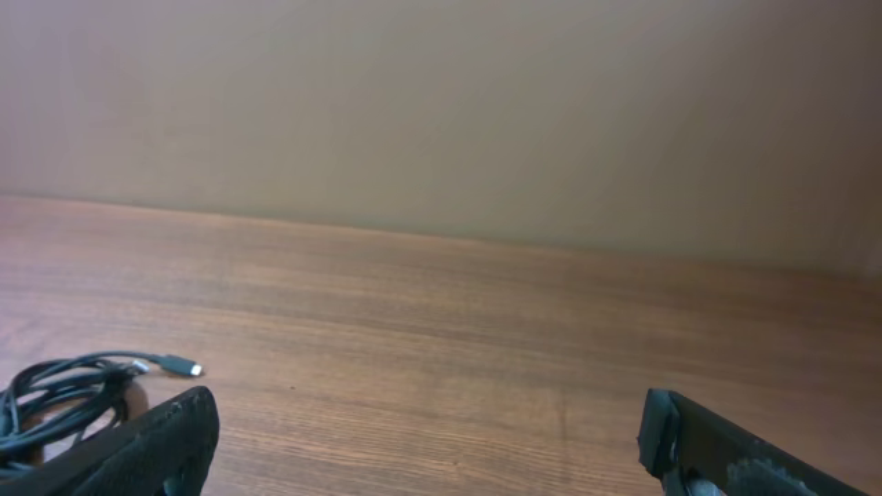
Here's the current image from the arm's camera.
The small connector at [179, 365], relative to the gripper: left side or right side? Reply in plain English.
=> The side of the gripper that the small connector at [179, 365] is on is the left.
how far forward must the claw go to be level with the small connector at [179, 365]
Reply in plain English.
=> Looking down the gripper's axis, the fingertips are behind the small connector at [179, 365] by 215 mm.
